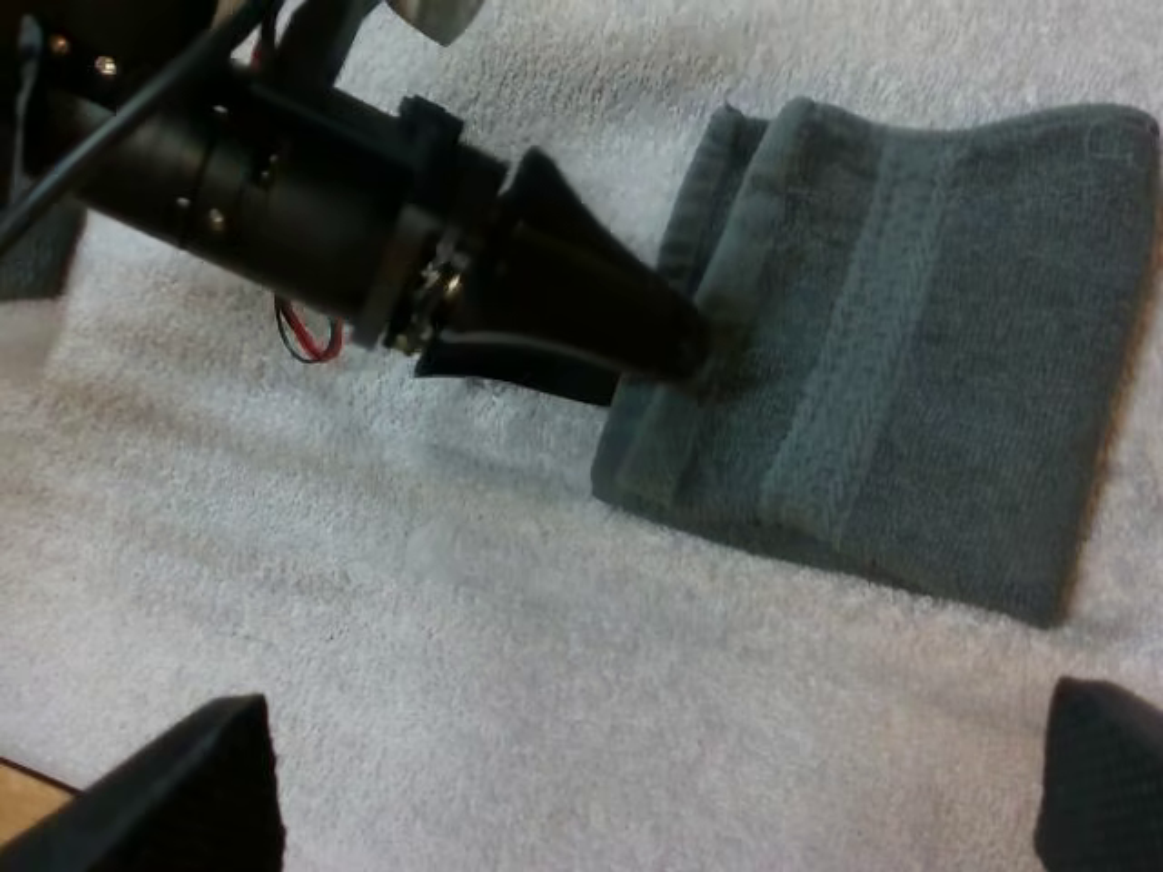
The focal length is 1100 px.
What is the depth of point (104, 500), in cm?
48.1
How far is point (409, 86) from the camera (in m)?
0.458
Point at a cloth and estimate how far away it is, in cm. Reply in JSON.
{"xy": [918, 298], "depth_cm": 34.6}
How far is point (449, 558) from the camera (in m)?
0.399
